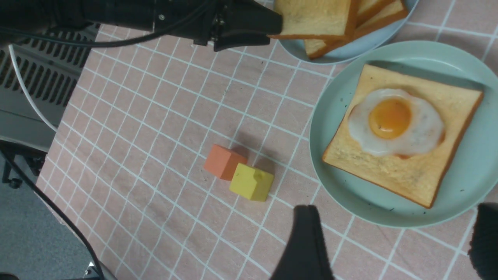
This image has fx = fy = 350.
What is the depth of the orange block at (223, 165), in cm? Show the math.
Actual size ≈ 3.6 cm
Edges: (218, 177), (231, 150)
Size in the image = √((231 − 218)² + (177 − 150)²) = 30 px
Depth = focal length × actual size / size in the image = 350 × 3.6 / 30 = 42.0 cm
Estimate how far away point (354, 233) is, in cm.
36.7
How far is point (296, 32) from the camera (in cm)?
39.8
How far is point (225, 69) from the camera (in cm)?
51.9
